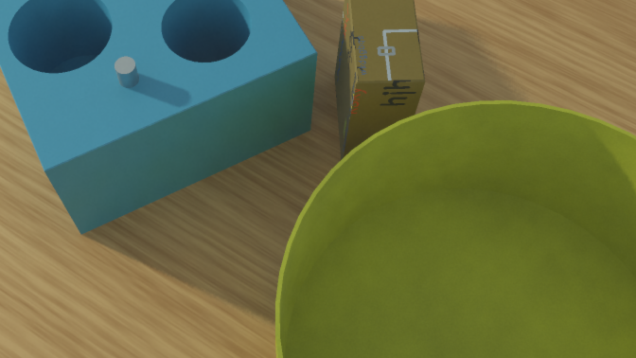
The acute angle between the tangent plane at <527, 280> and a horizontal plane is 0 deg.
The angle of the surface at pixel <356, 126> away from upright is 0 deg.
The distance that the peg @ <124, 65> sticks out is 0.5 in.
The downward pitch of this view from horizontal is 64 deg.
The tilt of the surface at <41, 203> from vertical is 90 deg.
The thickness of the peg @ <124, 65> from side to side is 0.4 in.
